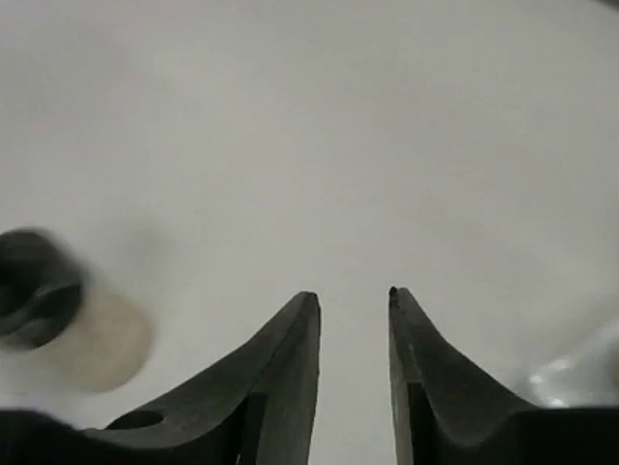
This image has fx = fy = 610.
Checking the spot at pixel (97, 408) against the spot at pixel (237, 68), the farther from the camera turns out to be the spot at pixel (237, 68).
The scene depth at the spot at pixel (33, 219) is 48.3cm.
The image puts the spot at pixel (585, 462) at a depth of 3.0cm.
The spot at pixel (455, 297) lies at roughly 38.8cm from the camera.
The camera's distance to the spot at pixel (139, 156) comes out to 49.4cm.
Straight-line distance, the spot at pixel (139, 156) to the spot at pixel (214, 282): 13.4cm.
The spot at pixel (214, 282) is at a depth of 42.7cm.
